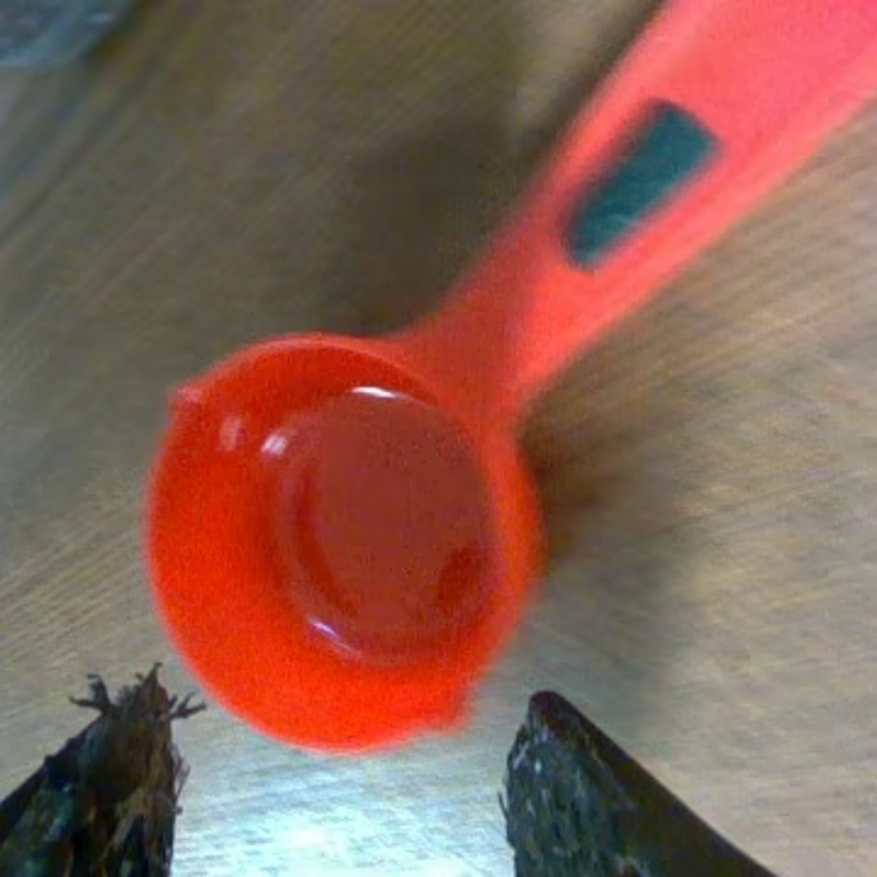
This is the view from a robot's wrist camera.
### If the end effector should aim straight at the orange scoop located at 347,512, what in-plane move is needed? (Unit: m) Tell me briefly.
It needs 0.001 m left and 0.004 m up.

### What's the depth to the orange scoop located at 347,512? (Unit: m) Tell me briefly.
Close to 0.134 m.

